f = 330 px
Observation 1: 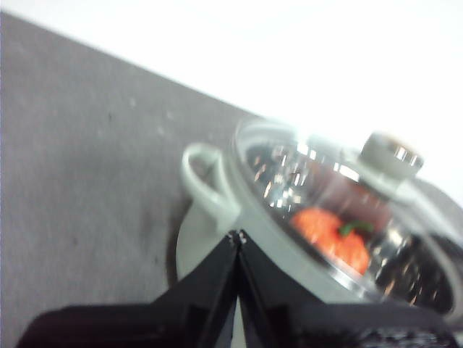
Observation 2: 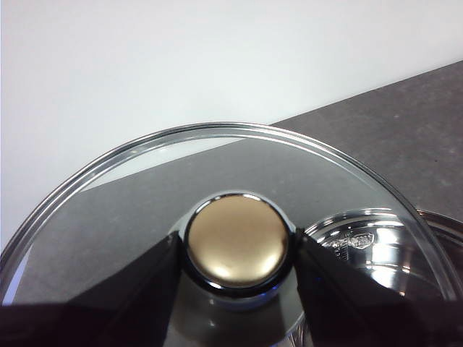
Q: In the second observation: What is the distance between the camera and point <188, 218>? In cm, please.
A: approx. 12.1cm
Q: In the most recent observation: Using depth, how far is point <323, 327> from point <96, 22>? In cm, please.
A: approx. 64.9cm
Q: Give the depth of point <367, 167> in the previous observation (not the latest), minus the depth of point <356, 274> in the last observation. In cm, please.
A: 16.2cm
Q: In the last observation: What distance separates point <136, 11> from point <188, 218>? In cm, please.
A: approx. 59.0cm
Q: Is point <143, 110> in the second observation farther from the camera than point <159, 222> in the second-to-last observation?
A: yes
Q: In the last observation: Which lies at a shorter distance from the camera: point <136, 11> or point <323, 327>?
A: point <323, 327>
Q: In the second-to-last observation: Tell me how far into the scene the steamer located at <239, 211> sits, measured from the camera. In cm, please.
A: approx. 22.0cm
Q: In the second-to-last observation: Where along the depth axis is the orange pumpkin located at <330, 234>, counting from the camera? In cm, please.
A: approx. 30.9cm
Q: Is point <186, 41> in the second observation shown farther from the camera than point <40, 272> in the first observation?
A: yes
